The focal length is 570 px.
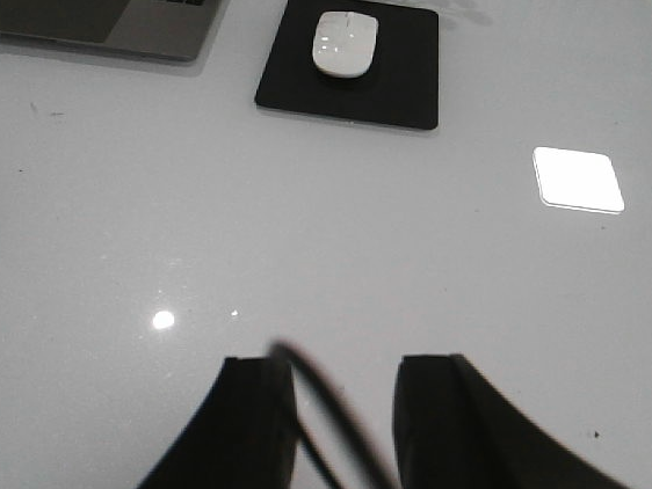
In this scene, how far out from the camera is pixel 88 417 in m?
0.319

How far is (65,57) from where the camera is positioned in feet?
1.732

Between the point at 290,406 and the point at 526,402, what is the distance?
277 mm

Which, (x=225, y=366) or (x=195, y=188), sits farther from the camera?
(x=195, y=188)

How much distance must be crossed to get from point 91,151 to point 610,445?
1.364 feet

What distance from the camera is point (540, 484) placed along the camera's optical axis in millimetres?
69

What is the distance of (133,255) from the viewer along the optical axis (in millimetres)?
392

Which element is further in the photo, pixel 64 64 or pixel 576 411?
pixel 64 64

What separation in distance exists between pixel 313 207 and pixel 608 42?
1.365 ft

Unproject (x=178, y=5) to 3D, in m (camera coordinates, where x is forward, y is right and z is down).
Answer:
(0.585, -0.150, -0.243)

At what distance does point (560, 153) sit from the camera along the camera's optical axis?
497mm

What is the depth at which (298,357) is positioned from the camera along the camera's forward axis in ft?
1.155

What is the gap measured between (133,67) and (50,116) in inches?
3.62

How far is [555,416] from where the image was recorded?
0.340 metres

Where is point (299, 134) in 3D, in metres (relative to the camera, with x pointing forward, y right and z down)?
(0.487, -0.022, -0.093)

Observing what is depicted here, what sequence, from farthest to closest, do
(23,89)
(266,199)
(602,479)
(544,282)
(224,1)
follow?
(224,1)
(23,89)
(266,199)
(544,282)
(602,479)

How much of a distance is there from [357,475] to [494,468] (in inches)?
9.88

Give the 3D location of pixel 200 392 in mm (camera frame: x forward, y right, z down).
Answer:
(334, -73, 86)

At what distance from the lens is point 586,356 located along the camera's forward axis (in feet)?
1.208

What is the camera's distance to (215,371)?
1.125 feet

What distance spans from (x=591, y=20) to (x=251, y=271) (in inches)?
20.39

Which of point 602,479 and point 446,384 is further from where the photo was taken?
point 446,384

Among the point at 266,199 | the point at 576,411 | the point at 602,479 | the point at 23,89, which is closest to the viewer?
the point at 602,479
